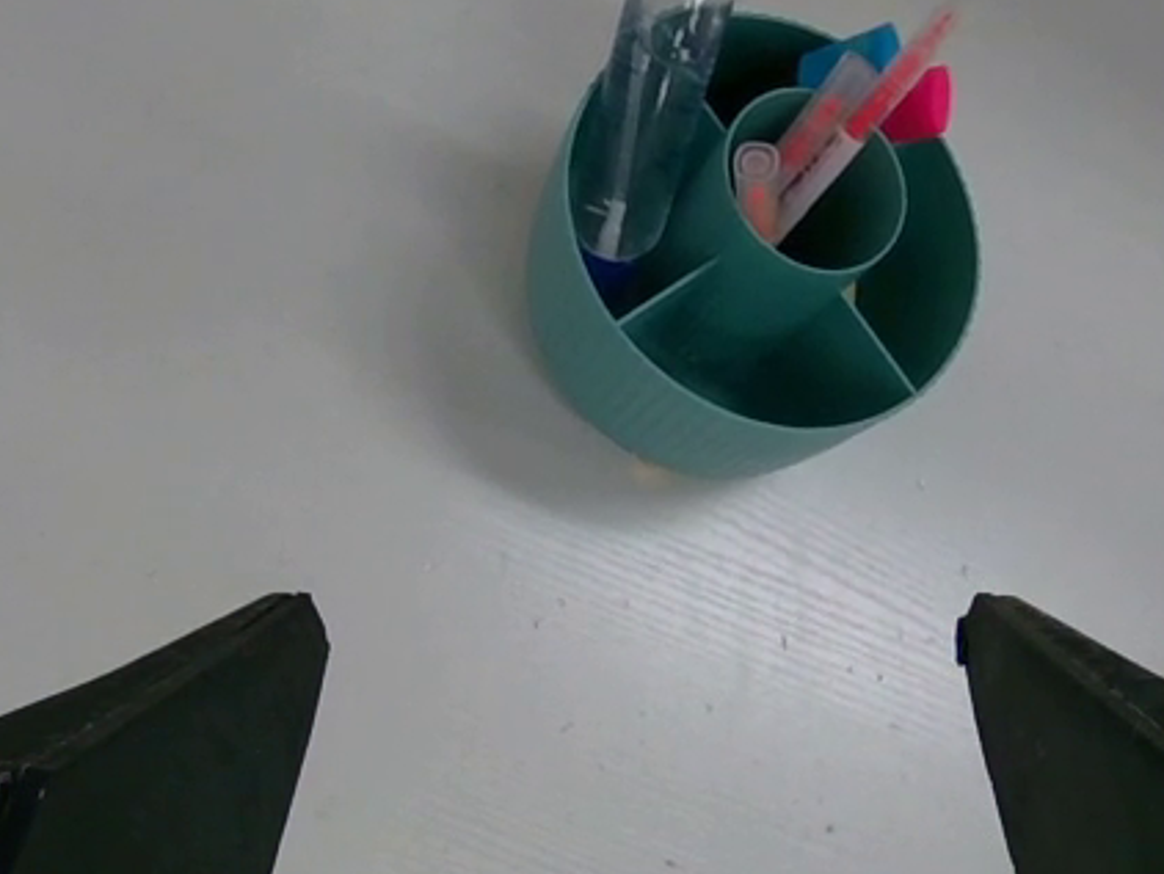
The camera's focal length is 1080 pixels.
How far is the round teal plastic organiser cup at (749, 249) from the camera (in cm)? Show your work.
True size ~ 15.8 cm
Endpoints: (548, 360), (942, 145)
Size in pixels = sqrt((942 - 548)**2 + (360 - 145)**2) = 449 px
Distance from the camera = focal length * true size / size in pixels = 1080 * 15.8 / 449 = 38.0 cm
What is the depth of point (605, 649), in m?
0.397
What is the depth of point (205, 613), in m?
0.356
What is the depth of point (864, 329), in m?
0.350
